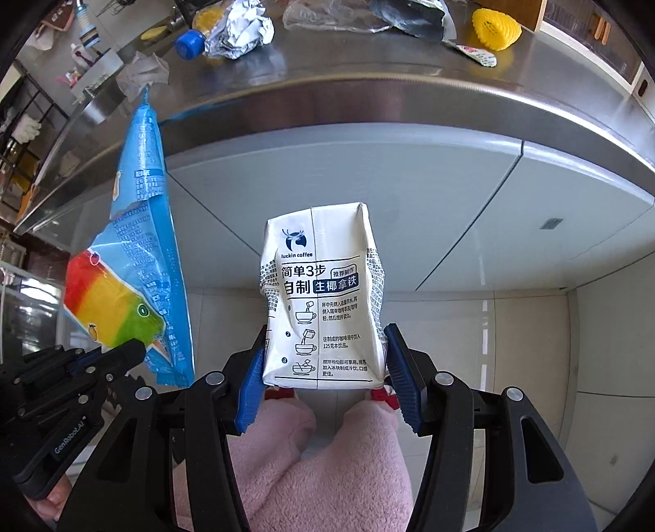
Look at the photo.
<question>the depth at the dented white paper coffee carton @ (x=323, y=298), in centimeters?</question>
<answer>10.4 centimeters from the camera.</answer>
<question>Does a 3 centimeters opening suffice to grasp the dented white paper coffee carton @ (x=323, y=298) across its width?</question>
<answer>no</answer>
